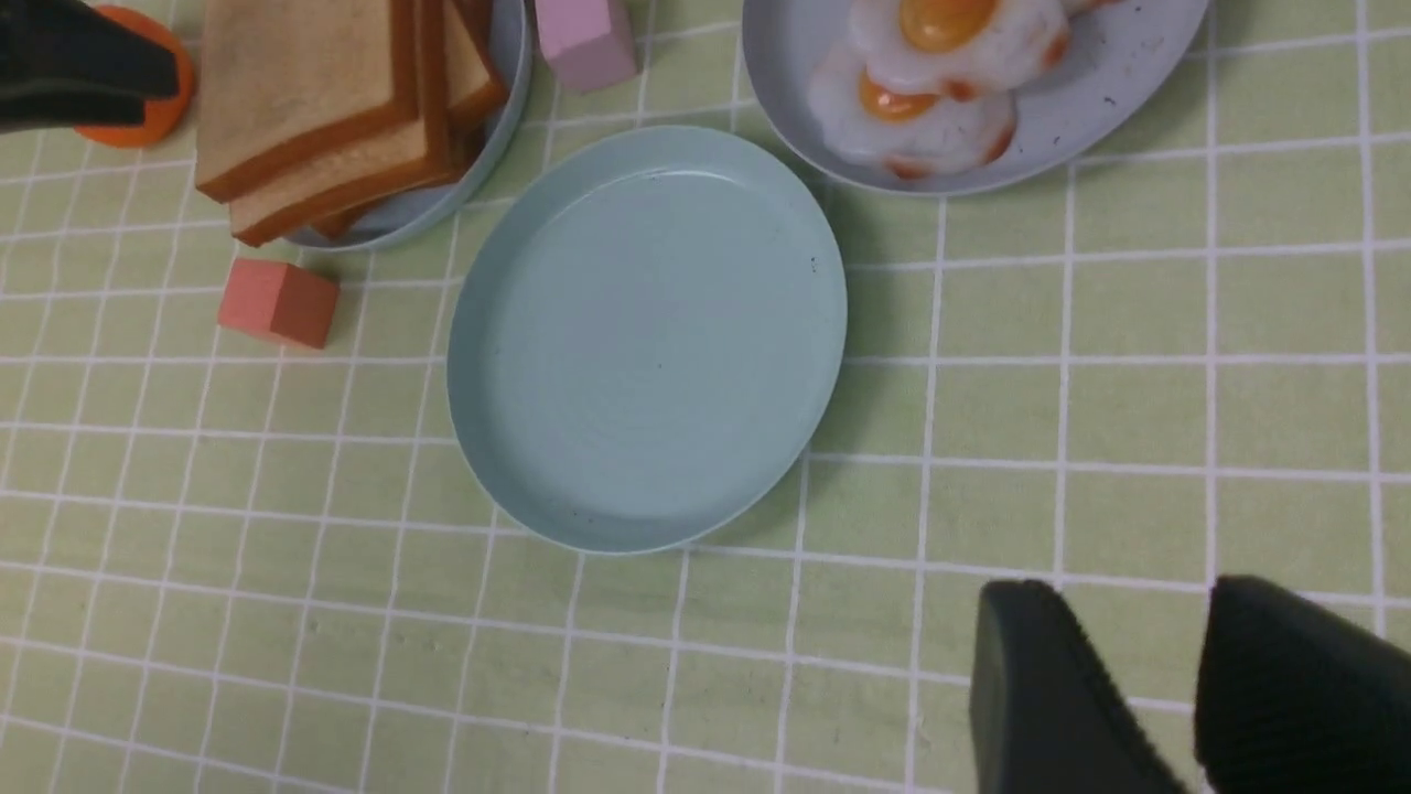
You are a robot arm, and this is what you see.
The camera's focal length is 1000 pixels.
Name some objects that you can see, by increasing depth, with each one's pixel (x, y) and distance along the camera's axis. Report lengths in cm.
- gray plate: [1121, 53], 38.1 cm
- orange round object: [884, 105], 40.7 cm
- fried egg: [860, 120], 41.1 cm
- light blue plate: [648, 340], 43.3 cm
- toast bread slice: [404, 157], 44.0 cm
- toast bread slice: [286, 83], 45.7 cm
- toast bread slice: [476, 89], 45.7 cm
- red cube: [278, 302], 47.8 cm
- gray plate: [402, 216], 49.3 cm
- toast bread slice: [333, 226], 49.5 cm

